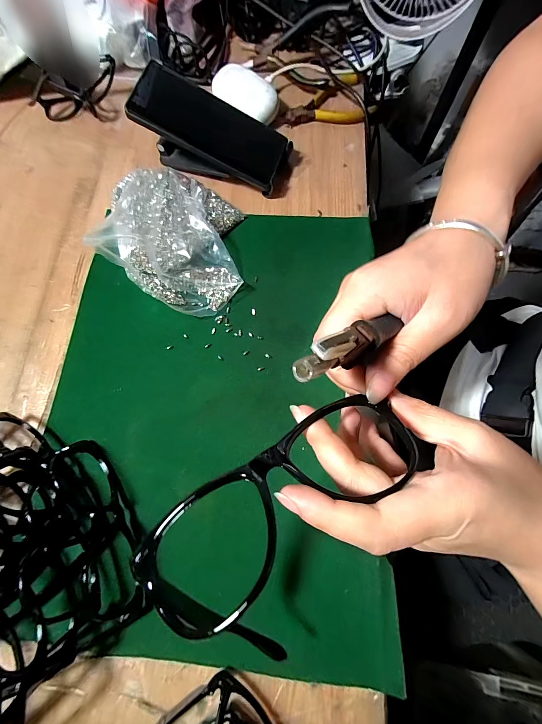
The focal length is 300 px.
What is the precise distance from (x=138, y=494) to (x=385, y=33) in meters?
0.646

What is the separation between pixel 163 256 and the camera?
1.047 ft

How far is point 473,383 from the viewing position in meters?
0.293

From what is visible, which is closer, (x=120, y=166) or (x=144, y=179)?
(x=144, y=179)

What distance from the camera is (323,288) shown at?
31.8 cm

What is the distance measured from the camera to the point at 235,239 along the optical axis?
0.335 metres

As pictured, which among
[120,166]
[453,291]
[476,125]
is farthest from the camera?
[120,166]

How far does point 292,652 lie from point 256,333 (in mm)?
265

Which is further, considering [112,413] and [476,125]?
[112,413]

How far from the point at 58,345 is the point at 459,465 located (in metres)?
0.360

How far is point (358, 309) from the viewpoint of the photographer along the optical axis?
150 mm

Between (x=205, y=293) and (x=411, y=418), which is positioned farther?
(x=205, y=293)

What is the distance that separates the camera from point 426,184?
719 mm

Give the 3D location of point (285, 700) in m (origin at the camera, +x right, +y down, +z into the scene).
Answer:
(0.011, 0.252, 0.222)

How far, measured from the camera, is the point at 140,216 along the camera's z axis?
32.0cm

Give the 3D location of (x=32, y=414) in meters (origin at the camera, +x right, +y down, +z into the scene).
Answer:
(-0.235, 0.052, 0.294)

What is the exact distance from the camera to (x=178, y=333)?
1.013 feet

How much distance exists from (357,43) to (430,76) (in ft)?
2.942

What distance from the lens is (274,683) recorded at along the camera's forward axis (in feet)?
0.742

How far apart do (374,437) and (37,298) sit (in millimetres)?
372

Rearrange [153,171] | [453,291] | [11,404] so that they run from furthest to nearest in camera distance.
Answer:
[153,171]
[11,404]
[453,291]

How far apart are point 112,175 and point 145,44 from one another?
19.0cm

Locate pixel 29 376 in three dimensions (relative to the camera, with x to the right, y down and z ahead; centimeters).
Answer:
(-24.7, 1.5, 30.4)
